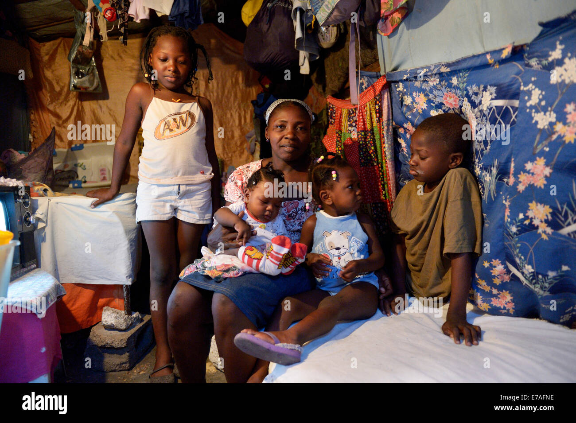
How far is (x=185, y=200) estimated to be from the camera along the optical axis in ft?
7.41

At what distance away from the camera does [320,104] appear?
3.81 meters

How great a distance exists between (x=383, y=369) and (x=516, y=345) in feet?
1.74

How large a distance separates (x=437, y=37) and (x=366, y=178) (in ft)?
2.77

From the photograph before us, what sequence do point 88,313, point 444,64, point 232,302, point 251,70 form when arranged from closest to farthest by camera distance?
point 232,302 < point 444,64 < point 88,313 < point 251,70

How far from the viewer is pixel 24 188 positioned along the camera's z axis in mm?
2332

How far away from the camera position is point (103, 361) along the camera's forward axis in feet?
8.76

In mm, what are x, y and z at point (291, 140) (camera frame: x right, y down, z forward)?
(21, -397, 2078)

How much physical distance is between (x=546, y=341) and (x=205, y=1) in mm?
3968

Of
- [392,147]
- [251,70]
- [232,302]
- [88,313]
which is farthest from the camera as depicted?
[251,70]

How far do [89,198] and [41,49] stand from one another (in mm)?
2824

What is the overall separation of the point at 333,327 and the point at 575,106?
1259mm

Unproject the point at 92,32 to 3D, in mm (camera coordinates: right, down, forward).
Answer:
(-1811, -1661, 3459)

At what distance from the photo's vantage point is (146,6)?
123 inches

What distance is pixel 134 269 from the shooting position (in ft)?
9.26

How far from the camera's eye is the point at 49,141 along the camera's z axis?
355 cm

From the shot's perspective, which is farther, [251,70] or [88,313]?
[251,70]

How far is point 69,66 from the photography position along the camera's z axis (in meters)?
4.34

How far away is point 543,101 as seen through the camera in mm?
1460

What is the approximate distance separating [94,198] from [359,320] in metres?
2.02

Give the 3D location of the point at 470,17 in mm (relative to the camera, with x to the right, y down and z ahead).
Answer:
(848, -902, 1737)

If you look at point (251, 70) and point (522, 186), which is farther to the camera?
point (251, 70)

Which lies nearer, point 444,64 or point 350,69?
point 444,64
